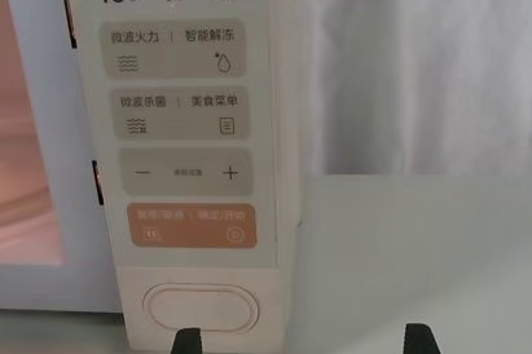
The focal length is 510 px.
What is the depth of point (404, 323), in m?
0.300
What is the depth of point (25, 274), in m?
0.281
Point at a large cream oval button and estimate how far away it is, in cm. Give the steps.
Location: (174, 305)
Edges: (144, 306), (257, 310)
Size in pixels = √((257 - 144)² + (310 - 306)²) = 113 px
True size ≈ 5.6 cm
Depth = focal length · true size / size in pixels = 510 · 5.6 / 113 = 25.3 cm
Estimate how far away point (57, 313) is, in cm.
30.9
